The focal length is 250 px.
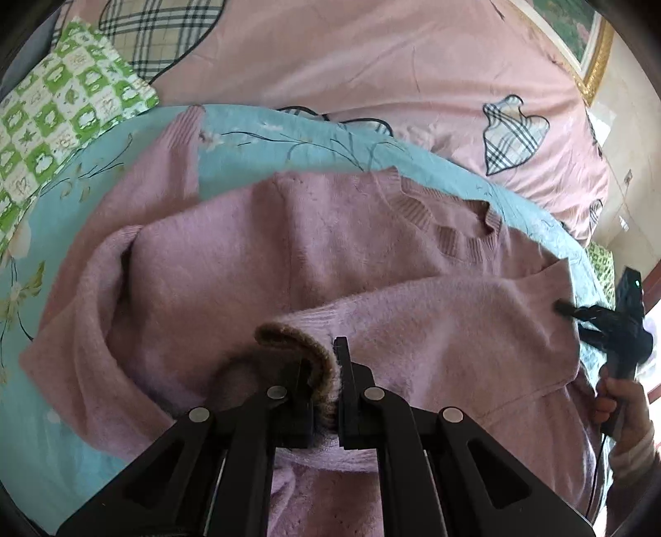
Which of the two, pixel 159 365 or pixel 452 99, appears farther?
pixel 452 99

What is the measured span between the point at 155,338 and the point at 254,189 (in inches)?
4.51

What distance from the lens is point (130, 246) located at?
11.2 centimetres

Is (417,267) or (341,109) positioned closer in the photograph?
(417,267)

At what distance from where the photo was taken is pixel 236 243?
142 millimetres

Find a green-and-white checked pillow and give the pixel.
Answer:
(62,123)

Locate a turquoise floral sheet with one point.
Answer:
[62,231]

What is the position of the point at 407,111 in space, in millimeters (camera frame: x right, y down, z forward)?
(112, -229, 283)

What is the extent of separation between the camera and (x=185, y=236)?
0.127 meters

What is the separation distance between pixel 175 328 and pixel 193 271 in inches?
1.26

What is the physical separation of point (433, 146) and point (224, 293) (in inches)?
14.39

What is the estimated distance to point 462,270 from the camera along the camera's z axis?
0.698 ft

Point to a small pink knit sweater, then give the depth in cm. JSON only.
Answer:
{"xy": [298, 256], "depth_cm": 14.9}

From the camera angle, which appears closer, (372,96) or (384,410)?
(384,410)

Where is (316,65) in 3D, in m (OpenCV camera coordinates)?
(-0.012, -0.254, 0.227)

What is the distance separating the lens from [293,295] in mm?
139

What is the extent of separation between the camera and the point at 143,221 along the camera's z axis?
0.431 ft

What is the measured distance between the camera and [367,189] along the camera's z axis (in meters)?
0.206

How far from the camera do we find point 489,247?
247 millimetres

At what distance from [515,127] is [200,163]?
1.569 ft
